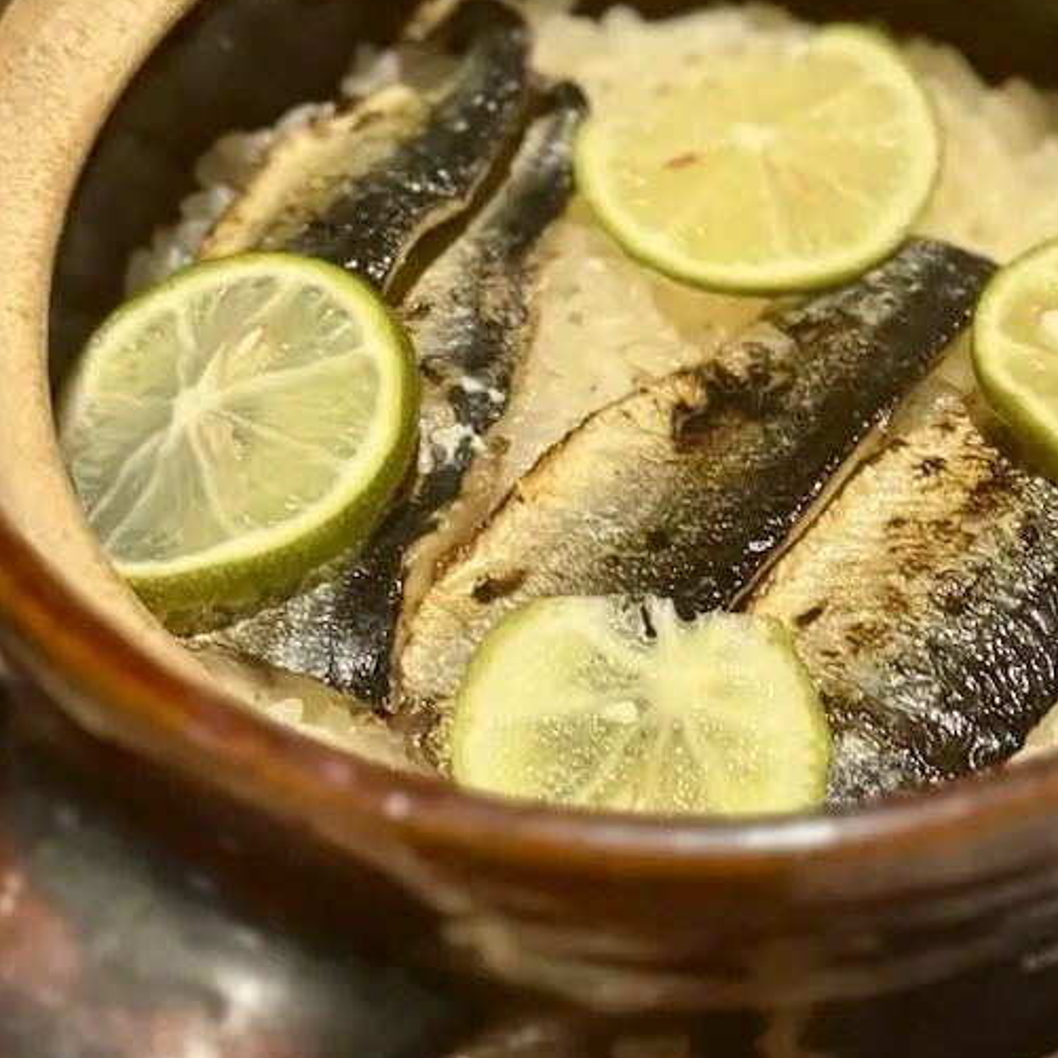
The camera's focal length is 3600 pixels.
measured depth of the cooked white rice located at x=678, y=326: 18.1in
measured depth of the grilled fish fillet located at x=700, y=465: 17.0in
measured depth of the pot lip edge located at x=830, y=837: 13.1in
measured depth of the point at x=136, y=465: 16.6in
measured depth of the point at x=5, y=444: 15.1in
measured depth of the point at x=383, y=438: 16.6in
